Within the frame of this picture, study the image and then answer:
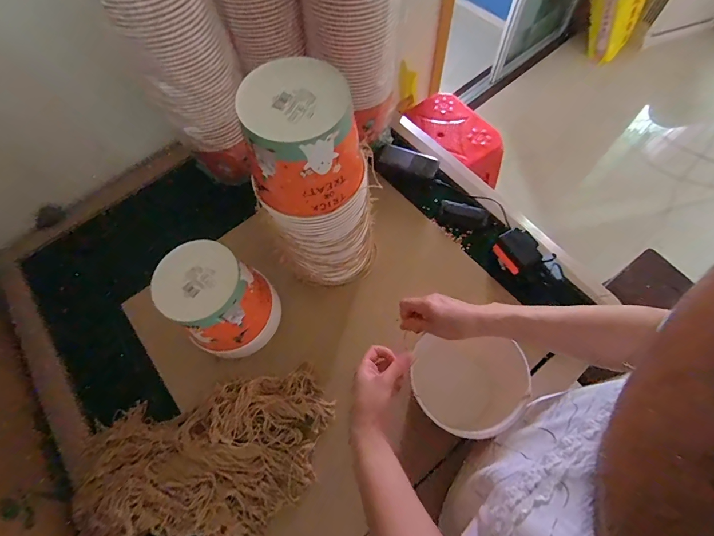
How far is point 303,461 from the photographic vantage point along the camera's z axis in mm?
572

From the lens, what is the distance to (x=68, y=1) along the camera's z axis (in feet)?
2.172

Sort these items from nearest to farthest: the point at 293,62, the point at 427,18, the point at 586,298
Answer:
the point at 293,62, the point at 586,298, the point at 427,18

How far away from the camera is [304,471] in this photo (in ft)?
1.866

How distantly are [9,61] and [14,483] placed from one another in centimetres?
71.9

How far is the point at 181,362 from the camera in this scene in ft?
2.216

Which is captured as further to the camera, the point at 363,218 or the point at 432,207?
the point at 432,207

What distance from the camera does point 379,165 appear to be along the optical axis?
2.556 ft

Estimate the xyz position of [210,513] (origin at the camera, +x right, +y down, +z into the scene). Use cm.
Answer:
(-21.1, 35.2, 51.9)

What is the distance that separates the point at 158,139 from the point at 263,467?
0.751 meters

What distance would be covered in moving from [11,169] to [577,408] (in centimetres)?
101.4

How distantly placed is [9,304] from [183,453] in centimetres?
47.4

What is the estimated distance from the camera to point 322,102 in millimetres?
409

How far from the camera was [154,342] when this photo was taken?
67.3 centimetres

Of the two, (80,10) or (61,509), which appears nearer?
(61,509)

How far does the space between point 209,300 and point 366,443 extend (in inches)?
11.26

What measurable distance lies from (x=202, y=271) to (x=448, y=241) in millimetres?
474

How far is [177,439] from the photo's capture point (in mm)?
554

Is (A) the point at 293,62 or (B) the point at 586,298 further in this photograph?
(B) the point at 586,298

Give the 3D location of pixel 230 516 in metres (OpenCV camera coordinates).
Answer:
(-0.185, 0.363, 0.527)

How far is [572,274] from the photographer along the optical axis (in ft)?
2.277

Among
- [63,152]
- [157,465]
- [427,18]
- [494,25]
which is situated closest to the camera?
[157,465]

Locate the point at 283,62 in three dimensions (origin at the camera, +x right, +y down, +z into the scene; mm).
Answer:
(-86, -240, 422)
